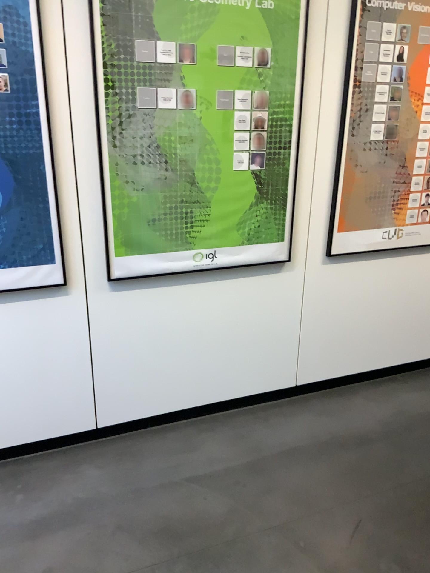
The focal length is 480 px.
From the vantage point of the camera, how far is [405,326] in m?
2.89

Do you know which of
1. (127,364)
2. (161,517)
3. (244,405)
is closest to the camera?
(161,517)

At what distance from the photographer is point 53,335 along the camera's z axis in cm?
212

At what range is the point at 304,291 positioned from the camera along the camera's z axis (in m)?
2.53

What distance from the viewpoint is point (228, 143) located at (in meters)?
2.10

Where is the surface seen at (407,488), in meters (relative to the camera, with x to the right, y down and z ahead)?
(0.85, 0.92, 2.10)

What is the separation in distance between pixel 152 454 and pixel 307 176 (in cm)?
153

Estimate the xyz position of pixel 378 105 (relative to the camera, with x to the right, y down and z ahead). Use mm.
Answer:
(796, -847, 2309)

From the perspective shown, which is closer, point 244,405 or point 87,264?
point 87,264

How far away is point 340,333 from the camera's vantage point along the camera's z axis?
2725mm

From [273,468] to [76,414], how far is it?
0.96 meters

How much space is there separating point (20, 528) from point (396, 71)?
259 cm

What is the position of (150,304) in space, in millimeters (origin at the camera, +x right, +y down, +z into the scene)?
(-301, 114, 2240)

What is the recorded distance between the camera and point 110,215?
2.02m

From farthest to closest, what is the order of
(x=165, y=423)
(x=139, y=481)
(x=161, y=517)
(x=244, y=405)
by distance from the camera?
(x=244, y=405)
(x=165, y=423)
(x=139, y=481)
(x=161, y=517)

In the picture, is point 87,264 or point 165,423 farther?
point 165,423

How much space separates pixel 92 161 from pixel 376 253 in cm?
159

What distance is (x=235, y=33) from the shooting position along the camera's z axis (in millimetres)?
1965

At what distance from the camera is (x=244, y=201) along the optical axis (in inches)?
87.4

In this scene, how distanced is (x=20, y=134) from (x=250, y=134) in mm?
958

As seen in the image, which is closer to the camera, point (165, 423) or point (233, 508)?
point (233, 508)

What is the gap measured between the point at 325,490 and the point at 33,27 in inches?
85.5

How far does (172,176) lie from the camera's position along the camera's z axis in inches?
80.8
